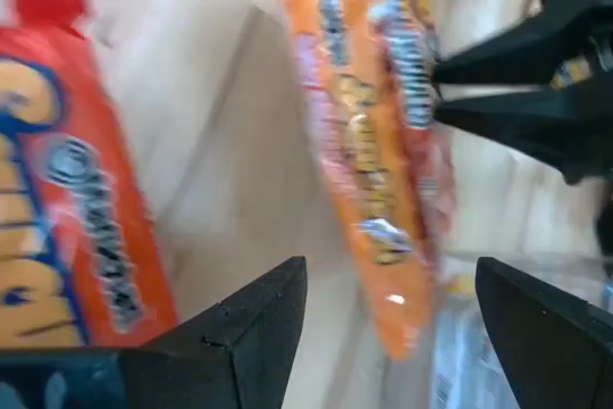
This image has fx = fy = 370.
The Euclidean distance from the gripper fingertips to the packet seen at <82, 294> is 7.8 centimetres.
